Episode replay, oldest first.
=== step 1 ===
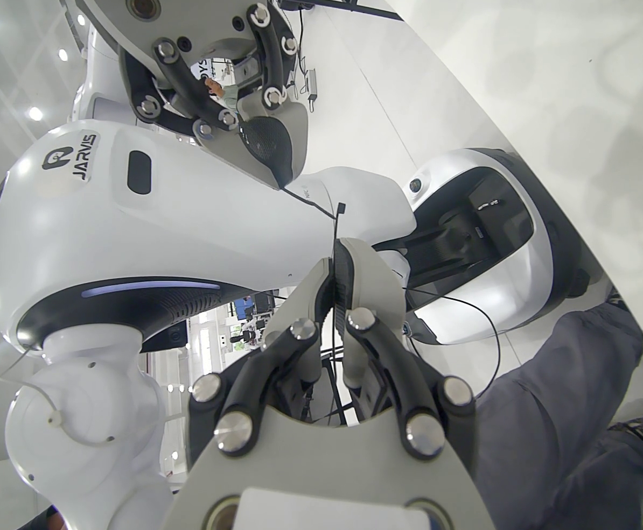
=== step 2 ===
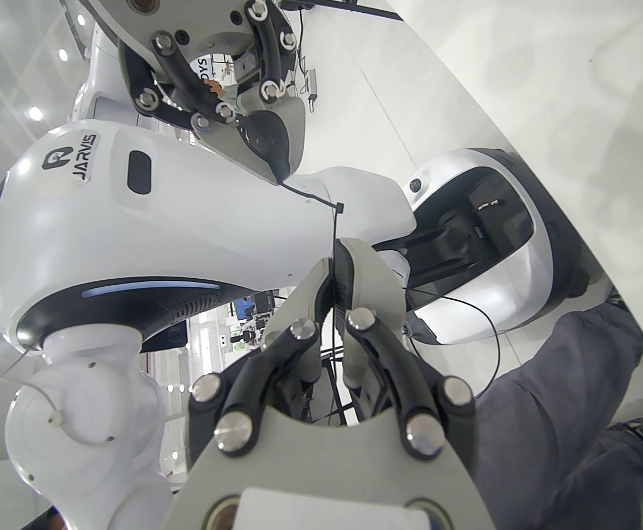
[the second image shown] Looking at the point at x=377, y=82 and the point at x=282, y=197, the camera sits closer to the point at x=282, y=197.
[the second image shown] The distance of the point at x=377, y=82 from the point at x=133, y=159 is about 1.736 metres.
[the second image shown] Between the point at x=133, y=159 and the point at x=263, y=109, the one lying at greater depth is the point at x=133, y=159.
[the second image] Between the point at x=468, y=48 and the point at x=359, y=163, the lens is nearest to the point at x=468, y=48.
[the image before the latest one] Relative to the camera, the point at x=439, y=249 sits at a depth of 0.885 metres.
